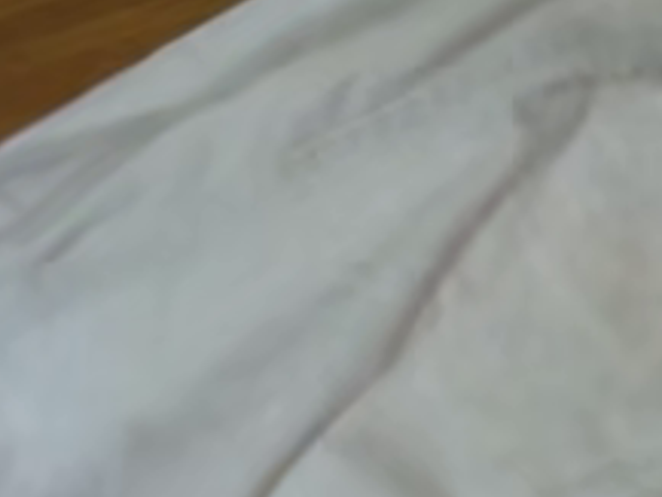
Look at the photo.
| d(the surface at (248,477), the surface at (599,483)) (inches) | 4.1 |
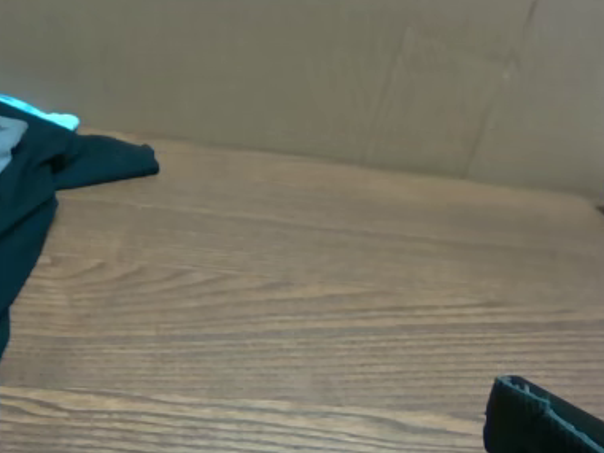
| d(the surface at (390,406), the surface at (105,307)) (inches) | 7.7 |
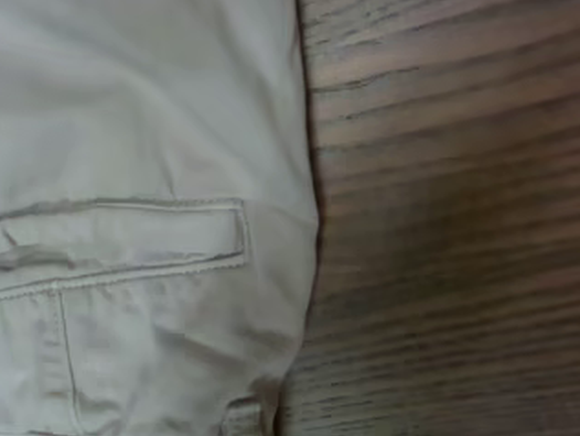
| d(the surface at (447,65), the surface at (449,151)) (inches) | 1.0 |
